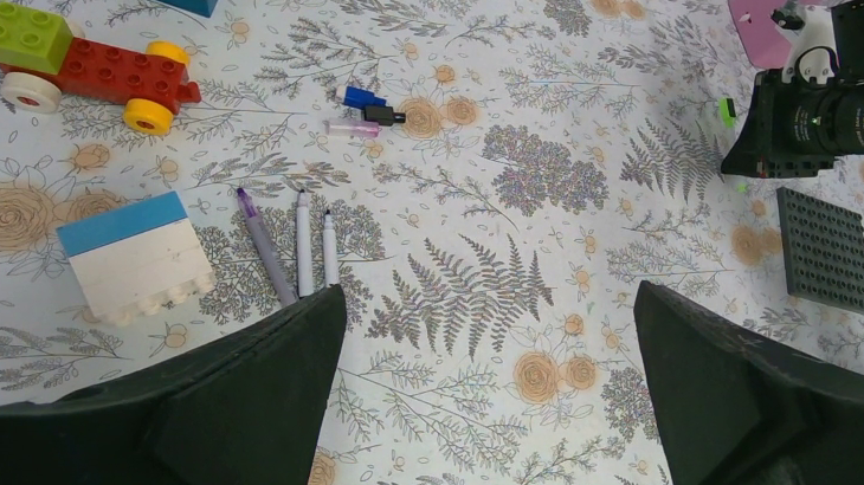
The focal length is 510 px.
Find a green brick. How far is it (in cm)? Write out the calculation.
Position in the image: (33, 37)
Edge pixels: (22, 67), (36, 9)
Span in the image = √((36 - 22)² + (67 - 9)²) = 60 px
Real span ≈ 3.6 cm
Depth = focal length × real span / span in the image = 510 × 3.6 / 60 = 30.6 cm
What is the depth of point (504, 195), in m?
0.446
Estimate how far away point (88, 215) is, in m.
0.323
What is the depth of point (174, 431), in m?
0.070
